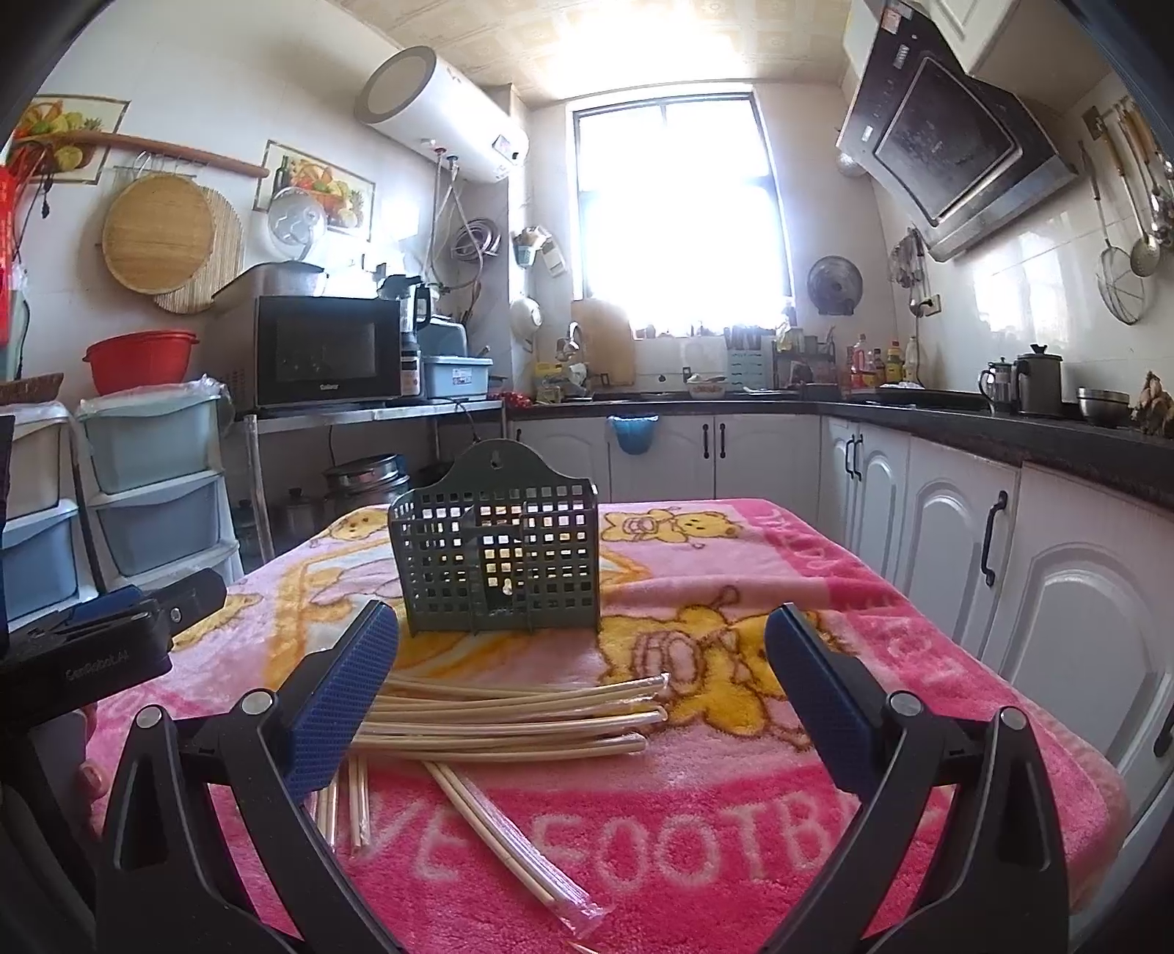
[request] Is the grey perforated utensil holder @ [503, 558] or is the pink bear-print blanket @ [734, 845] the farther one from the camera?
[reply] the grey perforated utensil holder
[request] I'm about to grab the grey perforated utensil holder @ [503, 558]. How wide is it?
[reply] 17.5 cm
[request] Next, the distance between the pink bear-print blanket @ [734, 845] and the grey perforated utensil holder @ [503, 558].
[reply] 27.8 cm
